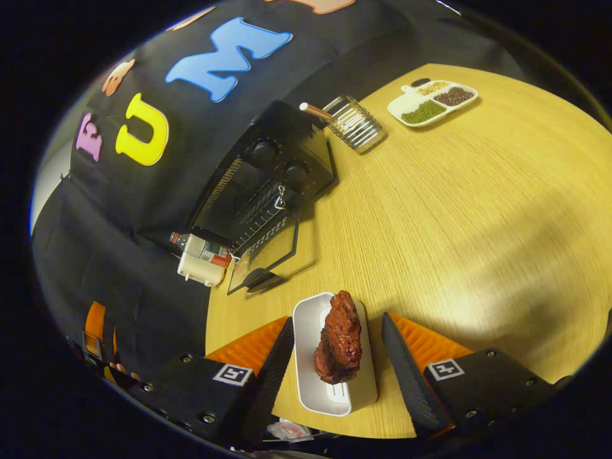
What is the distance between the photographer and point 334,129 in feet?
1.038

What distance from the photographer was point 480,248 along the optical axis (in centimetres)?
12.4

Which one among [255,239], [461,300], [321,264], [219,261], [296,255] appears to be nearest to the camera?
[461,300]

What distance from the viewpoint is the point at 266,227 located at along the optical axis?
0.408 metres

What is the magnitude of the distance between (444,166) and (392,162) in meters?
0.089

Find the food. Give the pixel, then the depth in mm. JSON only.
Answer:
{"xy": [338, 338], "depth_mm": 107}

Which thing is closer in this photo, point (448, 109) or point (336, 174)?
point (448, 109)

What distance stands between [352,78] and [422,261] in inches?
23.40

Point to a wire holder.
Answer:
[356, 124]

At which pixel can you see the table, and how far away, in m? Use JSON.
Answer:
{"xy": [465, 210], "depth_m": 0.150}

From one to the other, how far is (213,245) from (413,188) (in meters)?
0.517

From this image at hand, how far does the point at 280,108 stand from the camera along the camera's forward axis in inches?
14.38

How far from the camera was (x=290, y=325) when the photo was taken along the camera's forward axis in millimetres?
131

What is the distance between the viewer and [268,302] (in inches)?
13.83

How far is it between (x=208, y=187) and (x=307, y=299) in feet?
0.933

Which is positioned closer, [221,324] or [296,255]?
[296,255]

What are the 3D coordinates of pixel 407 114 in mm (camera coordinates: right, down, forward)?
(163, -225, 265)

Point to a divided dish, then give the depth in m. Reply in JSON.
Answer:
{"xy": [431, 103], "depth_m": 0.226}

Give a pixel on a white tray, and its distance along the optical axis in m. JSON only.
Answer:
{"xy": [308, 325], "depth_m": 0.199}

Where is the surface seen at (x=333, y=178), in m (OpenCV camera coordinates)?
(0.051, -0.111, 0.379)

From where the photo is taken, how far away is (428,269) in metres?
0.158

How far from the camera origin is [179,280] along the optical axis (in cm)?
107.6
